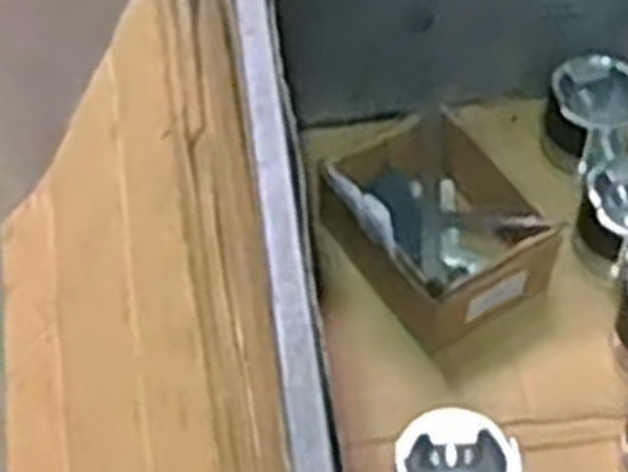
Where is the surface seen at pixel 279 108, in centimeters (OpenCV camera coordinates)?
(-2.0, -7.5, 67.7)

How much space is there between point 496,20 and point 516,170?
158mm

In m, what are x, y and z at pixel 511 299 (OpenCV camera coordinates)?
(0.191, 0.061, 1.095)

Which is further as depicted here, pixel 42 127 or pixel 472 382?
pixel 42 127

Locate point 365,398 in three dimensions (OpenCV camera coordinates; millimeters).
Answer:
(48, 152, 1063)

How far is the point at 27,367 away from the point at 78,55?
0.561 m

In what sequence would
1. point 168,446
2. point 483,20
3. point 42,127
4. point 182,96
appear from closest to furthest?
point 168,446 < point 182,96 < point 483,20 < point 42,127

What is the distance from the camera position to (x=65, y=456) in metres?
1.184

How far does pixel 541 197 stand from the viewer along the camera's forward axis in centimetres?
121.4

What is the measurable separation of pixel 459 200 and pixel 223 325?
35.5 cm

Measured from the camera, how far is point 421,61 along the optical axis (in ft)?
3.960

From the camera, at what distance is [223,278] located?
92.7 centimetres

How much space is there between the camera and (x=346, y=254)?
1.143m

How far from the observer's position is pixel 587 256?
112.3 cm

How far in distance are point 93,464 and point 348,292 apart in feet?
0.971

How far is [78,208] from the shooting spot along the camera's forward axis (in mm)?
1272

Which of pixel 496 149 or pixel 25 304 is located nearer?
pixel 496 149

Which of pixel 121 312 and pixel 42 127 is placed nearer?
pixel 121 312

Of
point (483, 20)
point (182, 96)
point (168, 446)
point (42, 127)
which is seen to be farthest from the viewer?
point (42, 127)

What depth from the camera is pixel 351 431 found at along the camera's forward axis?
1.045 m

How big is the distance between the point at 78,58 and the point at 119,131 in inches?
20.45

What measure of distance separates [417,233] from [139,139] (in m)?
0.286

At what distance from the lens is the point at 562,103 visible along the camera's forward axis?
1163mm
